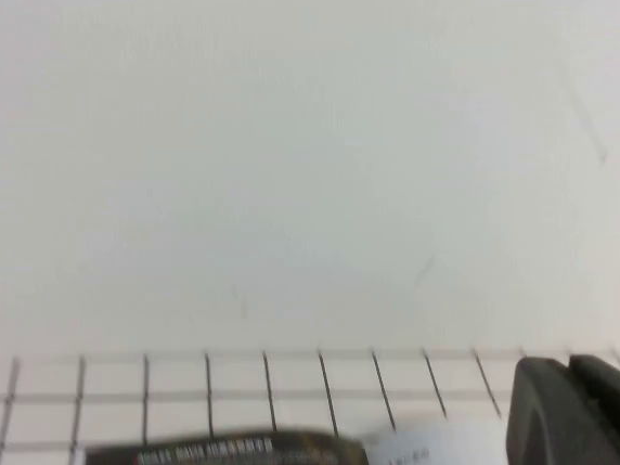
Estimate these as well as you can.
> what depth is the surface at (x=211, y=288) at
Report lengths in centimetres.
51.6cm.
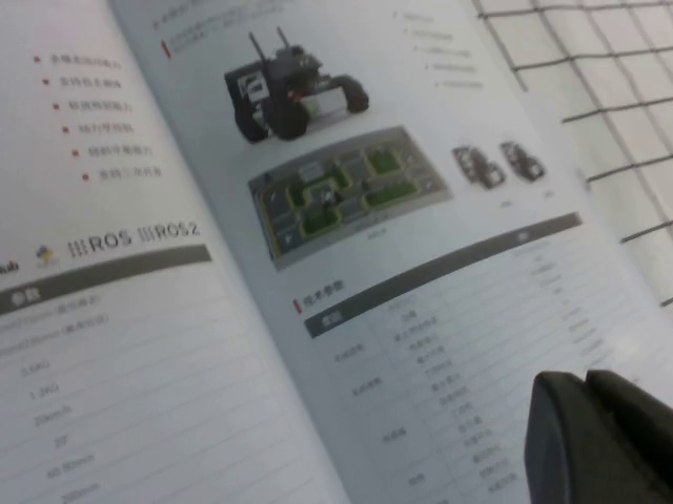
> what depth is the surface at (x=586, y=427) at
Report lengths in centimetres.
8.9cm.
